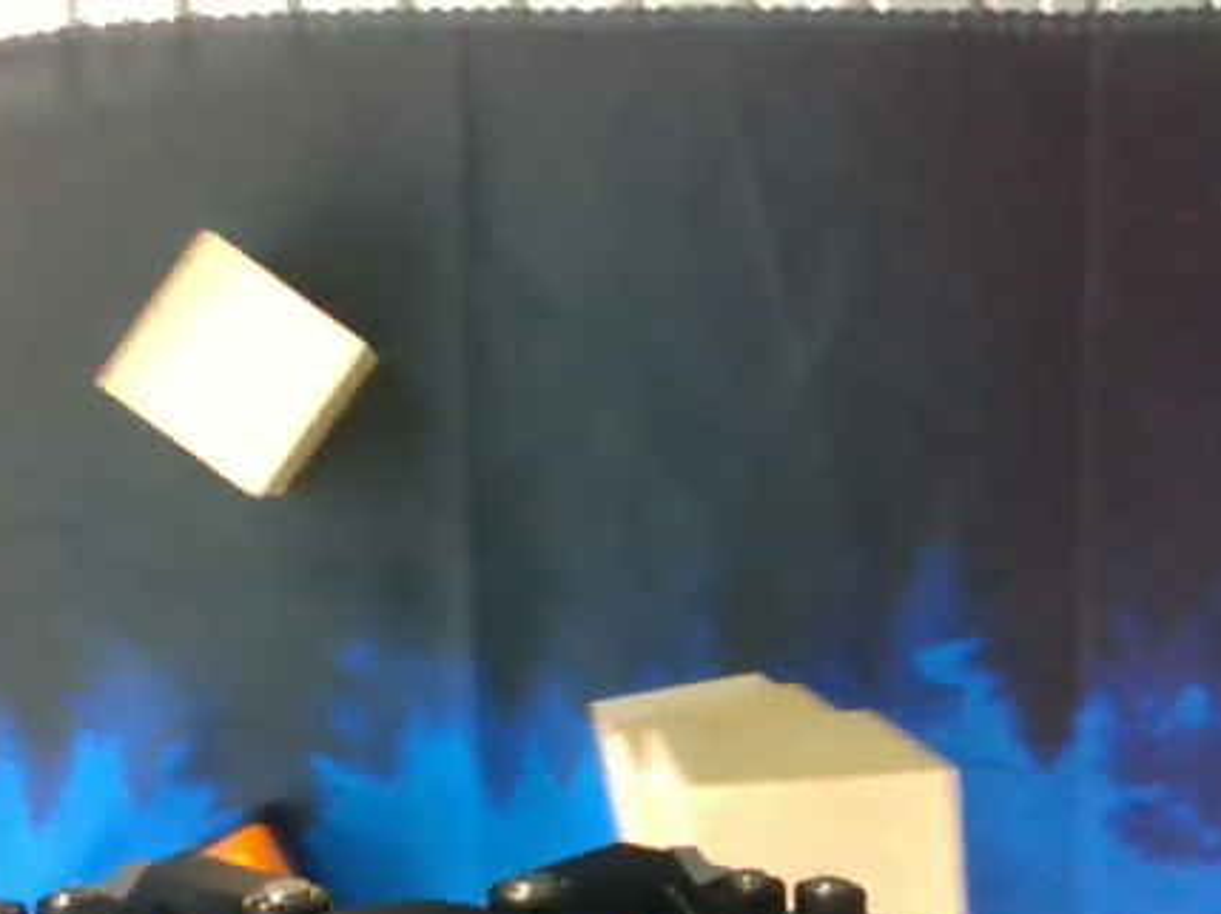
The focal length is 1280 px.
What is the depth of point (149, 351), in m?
0.407
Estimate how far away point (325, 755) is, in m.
0.471
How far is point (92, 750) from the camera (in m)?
0.472
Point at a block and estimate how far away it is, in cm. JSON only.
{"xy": [237, 368], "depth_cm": 40.6}
